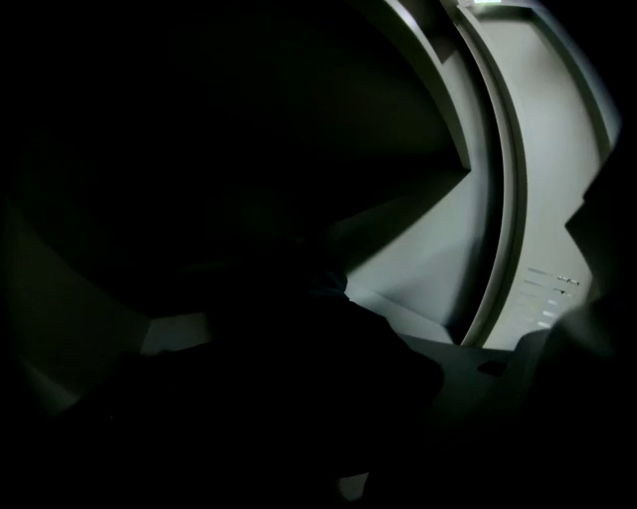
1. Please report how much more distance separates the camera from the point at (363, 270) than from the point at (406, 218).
by 75 millimeters
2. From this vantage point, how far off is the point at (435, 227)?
I'd estimate 153 millimeters.
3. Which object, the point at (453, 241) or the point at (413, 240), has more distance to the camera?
The point at (413, 240) is further away.
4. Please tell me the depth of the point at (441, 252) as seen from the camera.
Estimated at 150 millimeters.
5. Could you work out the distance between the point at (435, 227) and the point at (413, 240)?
approx 34 millimeters
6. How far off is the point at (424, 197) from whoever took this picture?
Its depth is about 158 millimeters.
